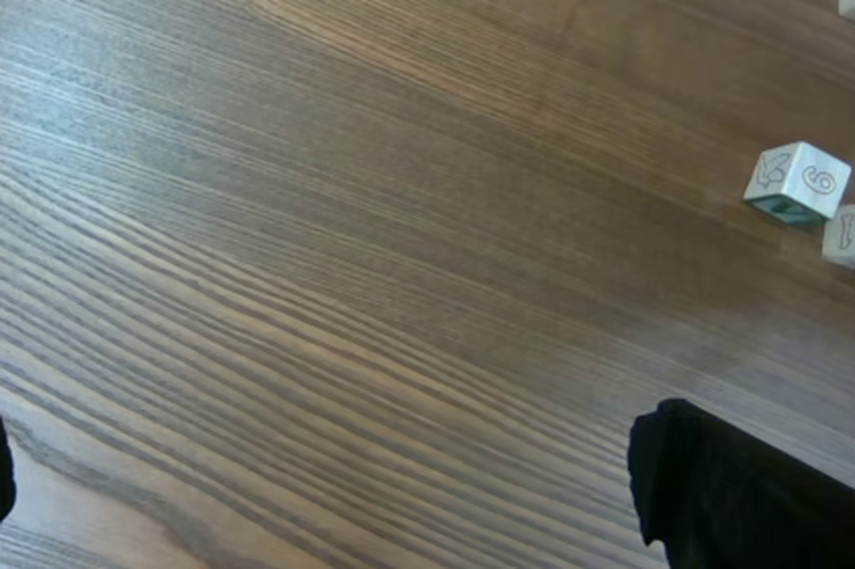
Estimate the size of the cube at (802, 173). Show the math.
Real size: about 4.0 cm
Edge pixels: (779, 219), (815, 148)
Size in pixels = sqrt((815 - 779)^2 + (219 - 148)^2) = 80 px
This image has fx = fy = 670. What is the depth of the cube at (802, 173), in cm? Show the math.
Depth = focal length * real size / size in pixels = 670 * 4.0 / 80 = 33.5 cm
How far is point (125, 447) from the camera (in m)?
0.313
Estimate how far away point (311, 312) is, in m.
0.328
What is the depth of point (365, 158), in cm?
34.1
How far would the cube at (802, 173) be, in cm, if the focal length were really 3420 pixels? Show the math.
Depth = focal length * real size / size in pixels = 3420 * 4.0 / 80 = 171.0 cm
